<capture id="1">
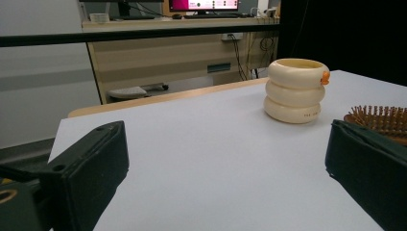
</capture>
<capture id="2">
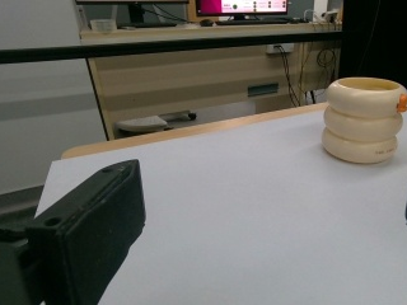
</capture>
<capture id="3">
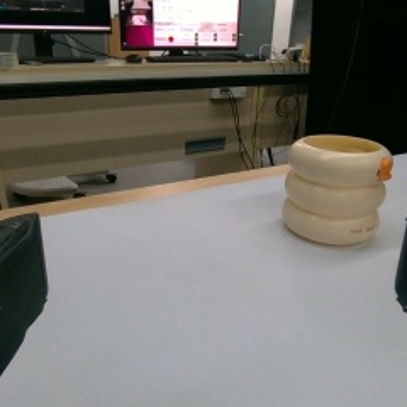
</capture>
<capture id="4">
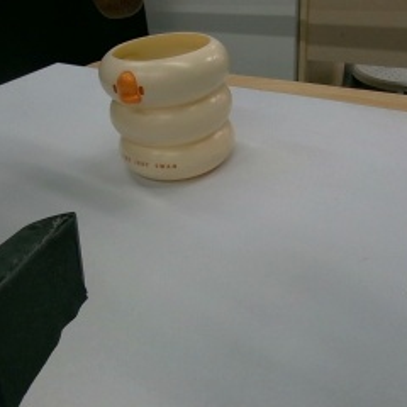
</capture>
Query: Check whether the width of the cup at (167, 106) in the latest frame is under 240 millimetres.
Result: Yes.
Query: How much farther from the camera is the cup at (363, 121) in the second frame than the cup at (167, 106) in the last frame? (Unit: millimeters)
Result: 76 millimetres.
